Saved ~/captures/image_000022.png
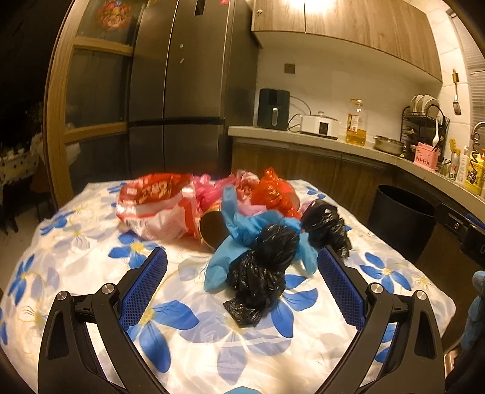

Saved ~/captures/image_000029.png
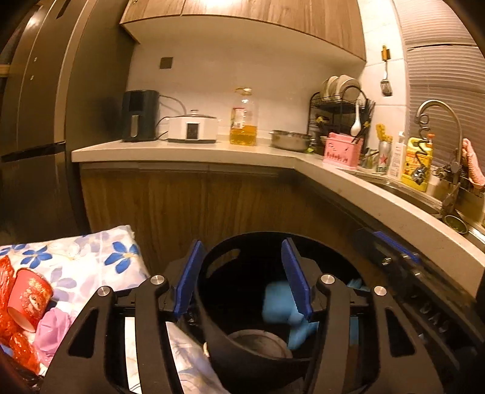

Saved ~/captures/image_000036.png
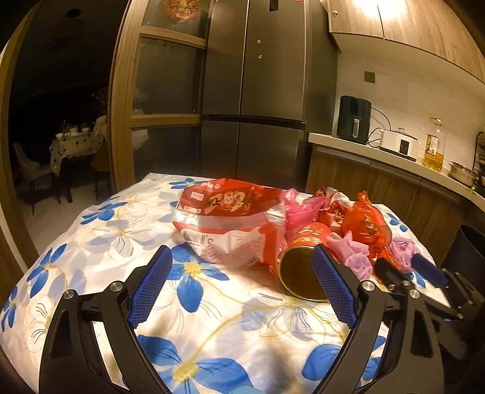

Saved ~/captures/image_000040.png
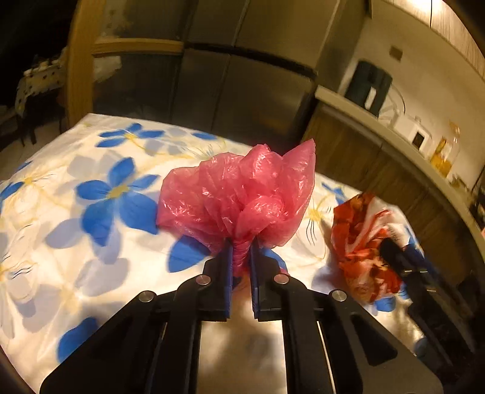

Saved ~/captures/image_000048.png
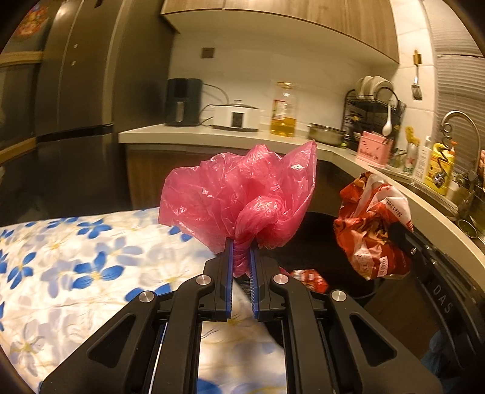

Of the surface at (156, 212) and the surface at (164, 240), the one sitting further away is the surface at (156, 212).
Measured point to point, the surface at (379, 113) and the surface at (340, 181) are eighty-one centimetres apart.
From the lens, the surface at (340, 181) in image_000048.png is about sixty-eight centimetres away.
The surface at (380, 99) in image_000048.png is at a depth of seventy-six centimetres.
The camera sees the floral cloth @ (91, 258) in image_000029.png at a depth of twenty-seven centimetres.
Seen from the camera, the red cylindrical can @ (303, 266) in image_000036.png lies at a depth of seventeen centimetres.
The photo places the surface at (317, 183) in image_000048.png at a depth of eighty-one centimetres.
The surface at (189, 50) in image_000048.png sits ninety-seven centimetres from the camera.
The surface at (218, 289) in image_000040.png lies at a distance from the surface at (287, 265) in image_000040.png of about nine centimetres.
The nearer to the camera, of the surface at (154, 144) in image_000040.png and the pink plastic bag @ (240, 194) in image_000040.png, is the pink plastic bag @ (240, 194) in image_000040.png.
